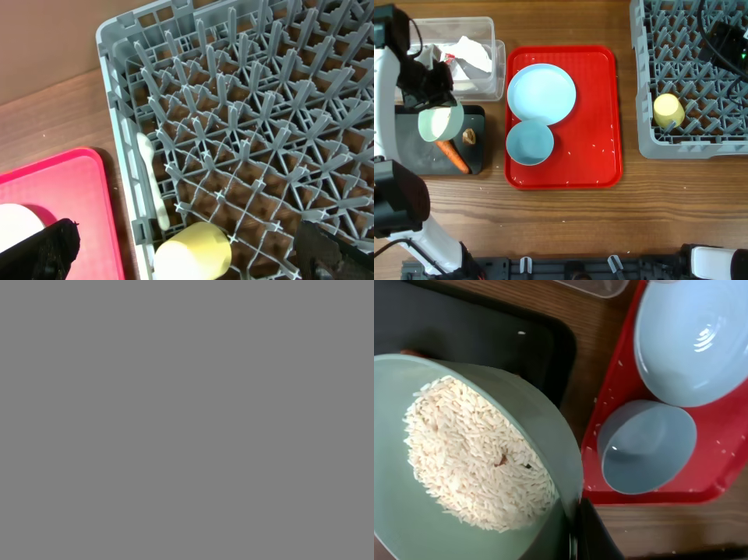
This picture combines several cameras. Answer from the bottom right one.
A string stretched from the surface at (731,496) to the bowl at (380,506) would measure 21.2 in.
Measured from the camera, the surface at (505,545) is 5.5 in away.
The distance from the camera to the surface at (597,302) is 9.3 in.
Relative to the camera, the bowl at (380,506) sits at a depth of 5.2 in.
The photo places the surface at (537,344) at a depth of 9.4 in.
